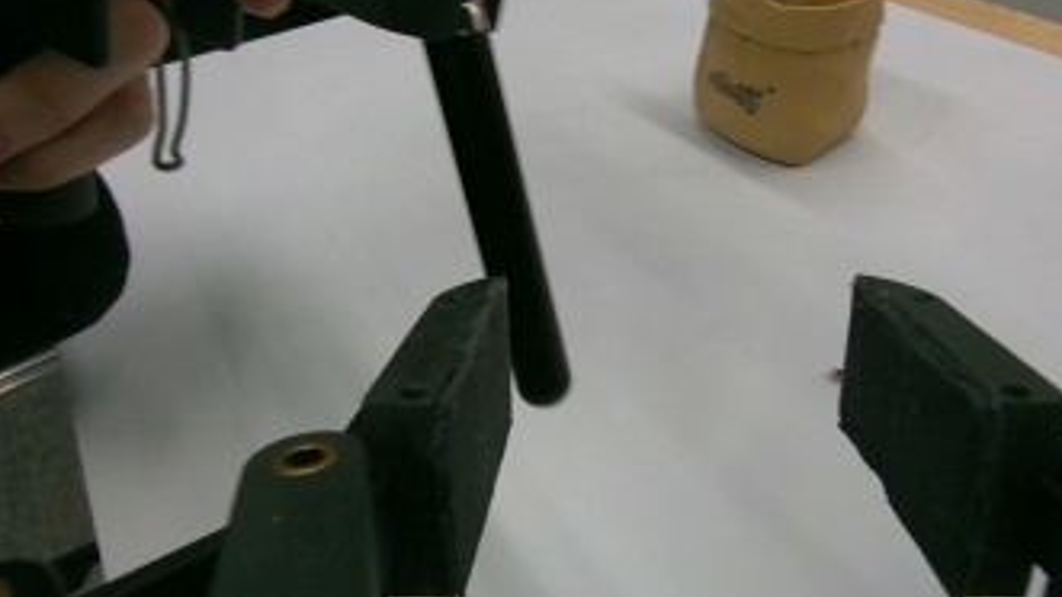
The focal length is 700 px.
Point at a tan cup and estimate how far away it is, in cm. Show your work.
Pixel: (781, 72)
Opposite edges: (702, 37), (866, 68)
Span in pixels = sqrt((866 - 702)^2 + (68 - 37)^2) = 167 px
Physical span ≈ 7.5 cm
Distance = focal length * physical span / span in pixels = 700 * 7.5 / 167 = 31.4 cm
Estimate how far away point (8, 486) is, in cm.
95.6
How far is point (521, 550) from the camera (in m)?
0.201
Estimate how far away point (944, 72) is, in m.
0.394
